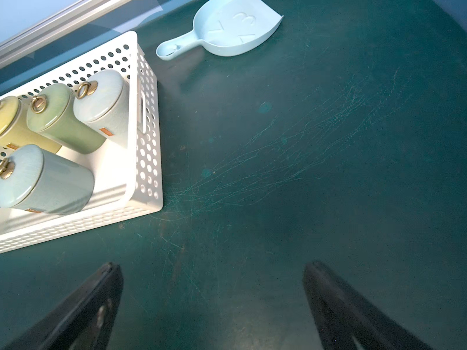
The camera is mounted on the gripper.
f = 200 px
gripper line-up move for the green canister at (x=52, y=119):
Left 0.234 m, then up 0.018 m
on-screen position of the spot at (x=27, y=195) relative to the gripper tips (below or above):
Above
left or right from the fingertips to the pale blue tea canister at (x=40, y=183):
Left
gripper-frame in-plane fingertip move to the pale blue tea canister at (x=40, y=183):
Left 0.225 m, then down 0.043 m
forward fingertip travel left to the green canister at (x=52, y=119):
0.220 m
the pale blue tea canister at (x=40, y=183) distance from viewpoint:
0.254 m
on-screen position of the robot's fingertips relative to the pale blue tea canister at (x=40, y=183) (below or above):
Below
